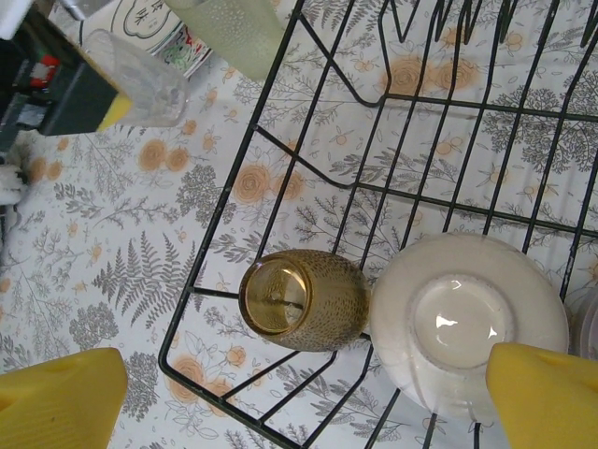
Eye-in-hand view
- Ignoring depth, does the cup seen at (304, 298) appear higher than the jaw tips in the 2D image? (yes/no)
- Yes.
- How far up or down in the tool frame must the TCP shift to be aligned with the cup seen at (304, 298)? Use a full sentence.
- The TCP, moving up or down in the gripper frame to center on the cup seen at (304, 298), needs to go 5.5 centimetres down.
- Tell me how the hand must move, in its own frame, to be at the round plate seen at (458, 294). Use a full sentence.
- The TCP reaches the round plate seen at (458, 294) after a tool-frame translation of 7.9 centimetres to the right, 3.9 centimetres down and 8.3 centimetres forward.
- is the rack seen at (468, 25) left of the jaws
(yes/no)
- No
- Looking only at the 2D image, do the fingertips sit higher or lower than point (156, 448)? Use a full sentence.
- In the 2D image, the fingertips appear higher than point (156, 448).
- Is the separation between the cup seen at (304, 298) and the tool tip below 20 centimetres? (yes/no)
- Yes
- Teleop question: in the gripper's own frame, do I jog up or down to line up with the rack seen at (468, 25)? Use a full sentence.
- To aim directly at the rack seen at (468, 25), the end effector must shift, in its own frame, up.
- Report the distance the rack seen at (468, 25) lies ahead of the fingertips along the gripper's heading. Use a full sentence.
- Ignoring sideways offset, the rack seen at (468, 25) is ahead of the fingertips along the gripper's axis by 28.7 centimetres.
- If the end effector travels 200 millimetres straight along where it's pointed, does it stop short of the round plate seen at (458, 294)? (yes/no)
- No
